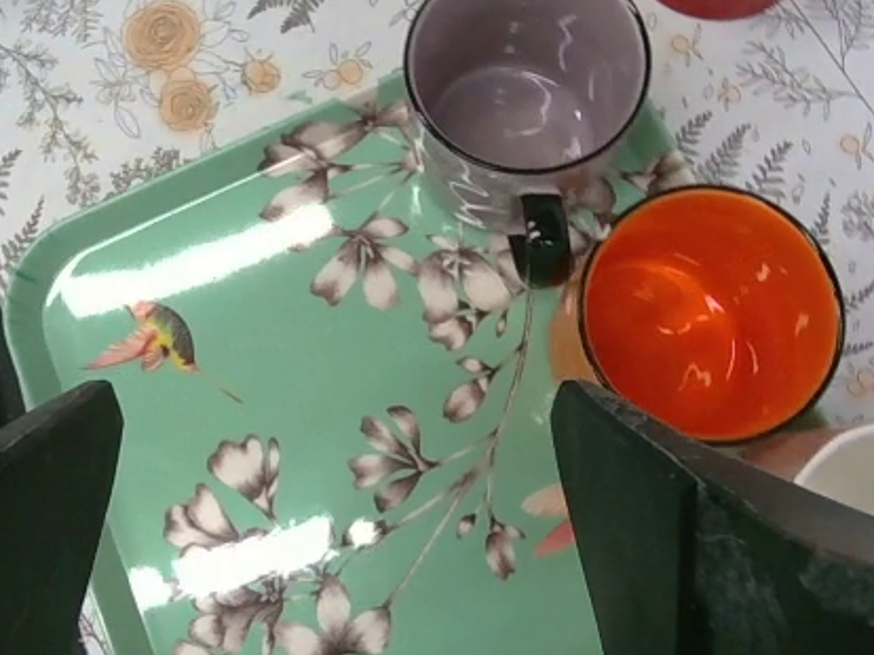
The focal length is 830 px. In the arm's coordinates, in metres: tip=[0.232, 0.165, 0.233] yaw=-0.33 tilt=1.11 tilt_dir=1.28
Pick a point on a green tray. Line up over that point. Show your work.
Green tray: pixel (338, 584)
Where the gripper would land: (377, 458)
Gap right in the image ≈ -0.018 m
Gap up in the image ≈ -0.053 m
Image right, in the arm's axes = (cos(yaw), sin(yaw)) = (cos(-0.33), sin(-0.33)) = (0.946, -0.324)
Image up, in the arm's axes = (-sin(yaw), cos(yaw)) = (0.324, 0.946)
Move = gap right · image right + gap up · image up = -0.018 · (0.946, -0.324) + (-0.053) · (0.324, 0.946) = (-0.034, -0.044) m
New position = tip + move = (0.232, 0.165) + (-0.034, -0.044) = (0.198, 0.121) m
Distance to move = √((-0.034)² + (-0.044)²) = 0.056 m
Lined up already (within 0.02 m)? 0.056 ≥ 0.02, so no
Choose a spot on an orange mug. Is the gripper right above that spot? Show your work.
Orange mug: pixel (704, 309)
Where the gripper would land: (377, 458)
Gap right in the image ≈ 0.140 m
Gap up in the image ≈ 0.060 m
Image right, in the arm's axes = (cos(yaw), sin(yaw)) = (cos(-0.33), sin(-0.33)) = (0.946, -0.324)
Image up, in the arm's axes = (-sin(yaw), cos(yaw)) = (0.324, 0.946)
Move = gap right · image right + gap up · image up = 0.140 · (0.946, -0.324) + 0.060 · (0.324, 0.946) = (0.152, 0.011) m
New position = tip + move = (0.232, 0.165) + (0.152, 0.011) = (0.384, 0.176) m
Distance to move = √(0.152² + 0.011²) = 0.152 m
Lined up (within 0.02 m)? 0.152 ≥ 0.02, so no
